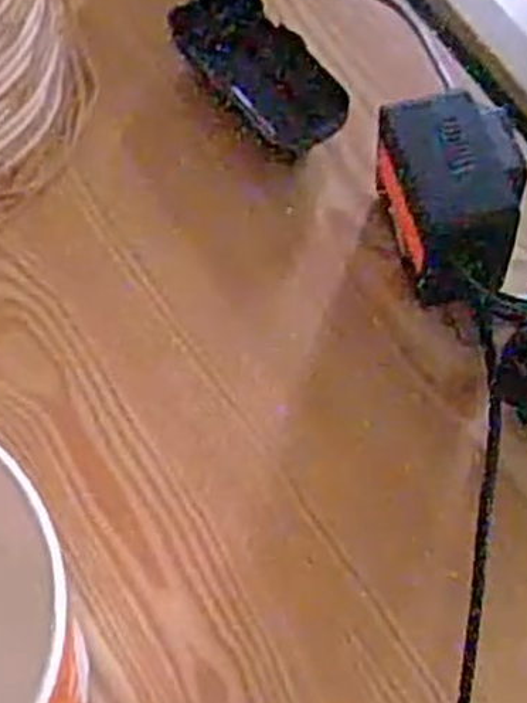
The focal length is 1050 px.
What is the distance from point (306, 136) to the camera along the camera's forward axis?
0.566 m

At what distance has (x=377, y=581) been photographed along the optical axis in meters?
0.464

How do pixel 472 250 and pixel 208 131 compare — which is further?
pixel 208 131

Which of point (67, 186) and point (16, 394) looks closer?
point (16, 394)

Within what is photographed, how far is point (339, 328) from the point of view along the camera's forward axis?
52.8 cm

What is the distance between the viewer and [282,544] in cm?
47.8

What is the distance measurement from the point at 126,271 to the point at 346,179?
0.124 meters

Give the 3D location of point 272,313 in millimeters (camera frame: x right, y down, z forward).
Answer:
(5, -19, 534)

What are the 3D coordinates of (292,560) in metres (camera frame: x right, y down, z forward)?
(0.013, 0.095, 0.474)

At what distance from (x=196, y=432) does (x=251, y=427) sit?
0.026 metres

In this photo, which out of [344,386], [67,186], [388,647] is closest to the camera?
[388,647]

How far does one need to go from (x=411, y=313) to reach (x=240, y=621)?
0.552 feet

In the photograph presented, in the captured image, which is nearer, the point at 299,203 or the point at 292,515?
the point at 292,515

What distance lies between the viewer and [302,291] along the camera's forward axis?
539mm

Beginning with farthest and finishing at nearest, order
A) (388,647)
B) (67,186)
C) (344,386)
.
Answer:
(67,186), (344,386), (388,647)

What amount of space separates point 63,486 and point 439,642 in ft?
0.610

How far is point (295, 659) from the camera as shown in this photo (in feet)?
1.495

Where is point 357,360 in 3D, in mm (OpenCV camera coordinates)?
(47, 5, 518)

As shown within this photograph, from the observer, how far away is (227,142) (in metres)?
0.576

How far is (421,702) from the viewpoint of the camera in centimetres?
43.4

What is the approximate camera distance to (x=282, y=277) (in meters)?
0.543

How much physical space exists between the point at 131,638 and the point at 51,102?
0.288 metres
